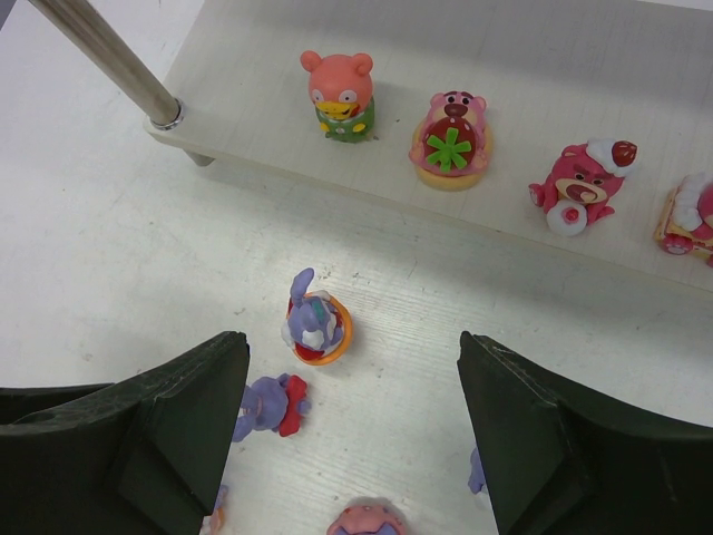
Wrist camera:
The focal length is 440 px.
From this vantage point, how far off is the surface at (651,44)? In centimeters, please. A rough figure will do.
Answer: ~30 centimeters
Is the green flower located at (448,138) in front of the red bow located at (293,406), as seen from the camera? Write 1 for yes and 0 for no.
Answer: 1
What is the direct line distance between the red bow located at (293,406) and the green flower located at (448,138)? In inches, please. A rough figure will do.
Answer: ~8 inches
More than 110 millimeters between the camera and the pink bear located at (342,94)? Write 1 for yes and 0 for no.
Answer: 1
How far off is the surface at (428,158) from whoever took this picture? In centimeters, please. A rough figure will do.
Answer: ~25 centimeters
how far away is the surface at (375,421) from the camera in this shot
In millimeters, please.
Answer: ~324 millimeters
